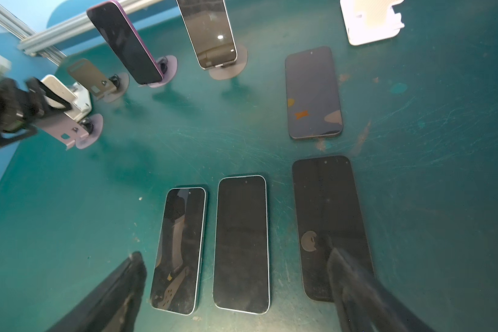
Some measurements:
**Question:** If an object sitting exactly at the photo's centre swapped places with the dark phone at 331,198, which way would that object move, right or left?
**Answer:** Right.

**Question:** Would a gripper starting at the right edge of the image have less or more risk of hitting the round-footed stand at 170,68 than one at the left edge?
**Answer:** Less.

